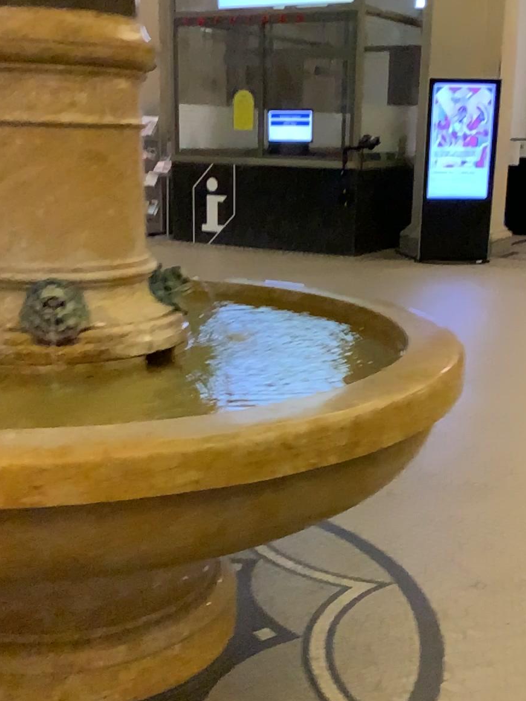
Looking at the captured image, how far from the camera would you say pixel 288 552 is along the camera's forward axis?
9.52 ft

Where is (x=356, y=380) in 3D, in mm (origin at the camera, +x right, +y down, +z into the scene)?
(176, 56, 1803)

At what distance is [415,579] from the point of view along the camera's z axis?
2.75m

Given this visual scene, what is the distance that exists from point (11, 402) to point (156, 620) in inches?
24.2

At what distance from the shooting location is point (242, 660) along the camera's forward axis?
7.61 ft

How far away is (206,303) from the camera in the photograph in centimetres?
256

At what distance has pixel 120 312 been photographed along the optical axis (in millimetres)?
2143

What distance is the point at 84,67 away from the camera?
204 centimetres

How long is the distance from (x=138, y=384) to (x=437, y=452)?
76.8 inches

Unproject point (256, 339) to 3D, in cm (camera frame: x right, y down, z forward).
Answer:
(-2, -3, 245)

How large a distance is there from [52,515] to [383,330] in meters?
1.28

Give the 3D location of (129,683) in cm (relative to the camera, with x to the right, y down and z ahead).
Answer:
(-30, 75, 214)

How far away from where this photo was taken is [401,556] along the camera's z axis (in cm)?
290

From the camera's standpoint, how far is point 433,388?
1809 mm

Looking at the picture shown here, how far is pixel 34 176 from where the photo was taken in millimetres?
2088
